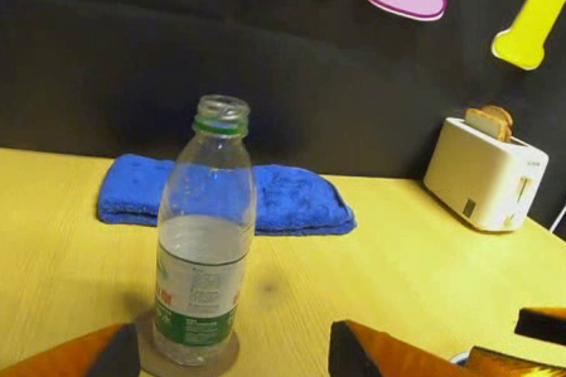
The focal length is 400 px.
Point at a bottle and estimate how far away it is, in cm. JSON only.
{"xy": [207, 204], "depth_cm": 21.7}
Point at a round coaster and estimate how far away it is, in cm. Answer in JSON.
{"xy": [163, 368], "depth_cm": 25.0}
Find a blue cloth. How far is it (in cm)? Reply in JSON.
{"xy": [303, 207], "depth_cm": 49.5}
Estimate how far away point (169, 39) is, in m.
0.486
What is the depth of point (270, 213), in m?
0.475
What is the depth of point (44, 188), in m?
0.471
